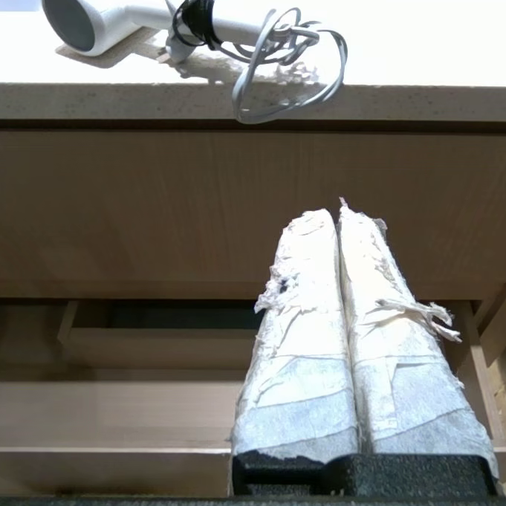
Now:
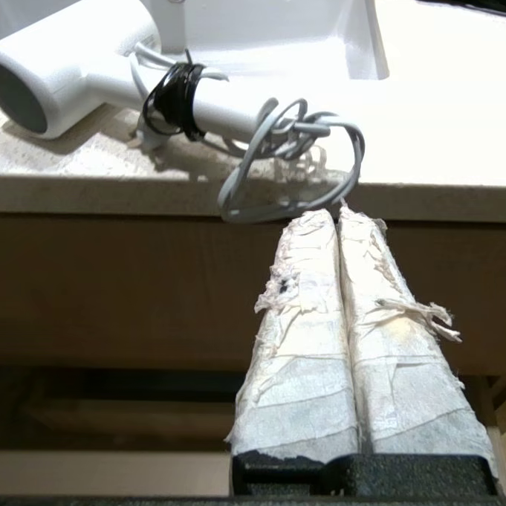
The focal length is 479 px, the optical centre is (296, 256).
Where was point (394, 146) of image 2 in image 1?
[373, 59]
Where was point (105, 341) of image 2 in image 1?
[129, 263]
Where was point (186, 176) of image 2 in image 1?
[206, 81]
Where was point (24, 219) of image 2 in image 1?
[69, 133]
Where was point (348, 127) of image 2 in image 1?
[334, 33]
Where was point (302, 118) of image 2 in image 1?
[297, 24]
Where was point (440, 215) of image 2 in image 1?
[413, 115]
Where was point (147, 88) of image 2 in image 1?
[175, 5]
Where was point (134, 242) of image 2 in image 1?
[160, 154]
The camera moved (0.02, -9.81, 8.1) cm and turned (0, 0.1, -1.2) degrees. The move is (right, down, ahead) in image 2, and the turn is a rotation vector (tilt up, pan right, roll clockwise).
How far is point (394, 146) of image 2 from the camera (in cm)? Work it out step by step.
Match in image 1: (373, 59)
Lens distortion: small
Corrected for the turn = (373, 59) rotated by (0, -0.1, 1.2) degrees = (376, 61)
Parallax in y = 61 - 146 = -85 px
Pixels from centre = 61 - 256 = -195 px
Depth = (focal length * move down - pixels from centre * move ahead) / parallax = (479 * (-9.81) - (-195) * 8.1) / (-85) = (-4698.99 - (-1579.5)) / (-85) = -3119.49 / (-85) = 36.7 cm
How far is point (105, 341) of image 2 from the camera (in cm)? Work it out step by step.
Match in image 1: (129, 263)
Lens distortion: small
Corrected for the turn = (129, 263) rotated by (0, -0.1, 1.2) degrees = (128, 259)
Parallax in y = 259 - 341 = -82 px
Pixels from centre = 259 - 256 = 3 px
Depth = (focal length * move down - pixels from centre * move ahead) / parallax = (479 * (-9.81) - 3 * 8.1) / (-82) = (-4698.99 - 24.3) / (-82) = -4723.29 / (-82) = 57.6 cm
